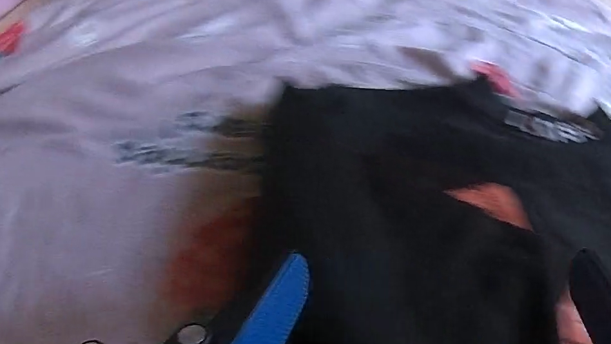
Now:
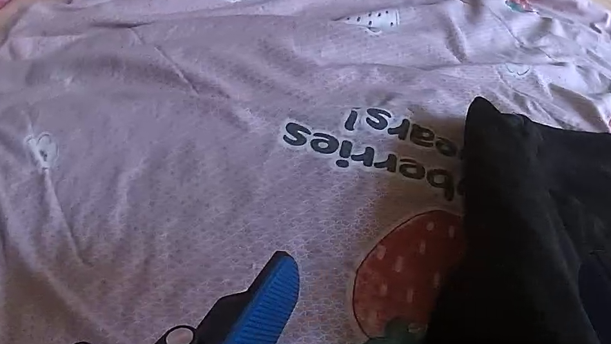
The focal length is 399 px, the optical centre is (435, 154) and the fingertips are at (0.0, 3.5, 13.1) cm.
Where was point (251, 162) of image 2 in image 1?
[89, 185]
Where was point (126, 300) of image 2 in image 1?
[12, 322]
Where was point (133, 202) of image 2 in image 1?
[13, 238]
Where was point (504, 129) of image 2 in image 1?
[303, 104]
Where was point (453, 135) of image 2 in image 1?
[272, 120]
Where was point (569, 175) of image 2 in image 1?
[400, 134]
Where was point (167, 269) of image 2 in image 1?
[34, 289]
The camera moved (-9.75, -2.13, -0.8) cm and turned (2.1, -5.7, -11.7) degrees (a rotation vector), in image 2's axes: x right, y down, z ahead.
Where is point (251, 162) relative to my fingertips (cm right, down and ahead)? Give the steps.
Same point in image 1: (89, 185)
Lens distortion: too large to triangulate
Estimated depth ≈ 21.4 cm
Right of the camera ≈ -10.7 cm
Down from the camera ≈ 0.4 cm
From the fingertips = (right, down, depth) - fingertips = (-10.7, 0.4, 21.4) - (0.0, 3.5, 13.1) = (-10.7, -3.1, 8.3) cm
Would closing now pinch that exact spot? no
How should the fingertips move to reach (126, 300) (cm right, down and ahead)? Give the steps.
Same point in image 1: (12, 322)
Lens distortion: too large to triangulate
Estimated depth ≈ 13.7 cm
Right of the camera ≈ -14.7 cm
Down from the camera ≈ 6.9 cm
From the fingertips = (right, down, depth) - fingertips = (-14.7, 6.9, 13.7) - (0.0, 3.5, 13.1) = (-14.7, 3.4, 0.6) cm
Would closing now pinch that exact spot? no
